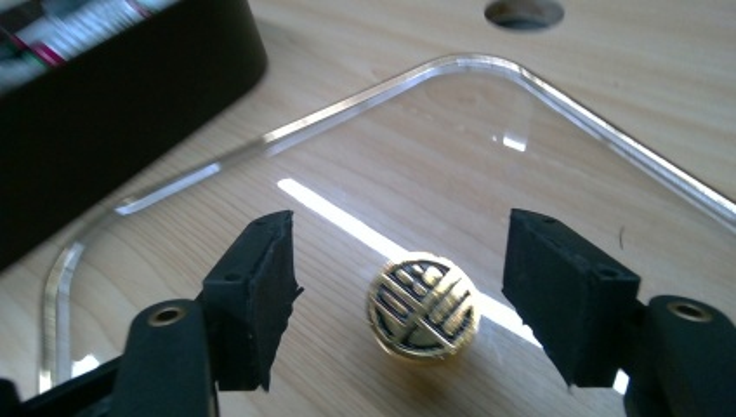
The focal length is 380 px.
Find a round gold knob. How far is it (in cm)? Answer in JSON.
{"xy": [422, 304], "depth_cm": 10.9}
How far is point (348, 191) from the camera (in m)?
0.175
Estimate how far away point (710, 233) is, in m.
0.143
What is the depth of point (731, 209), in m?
0.147
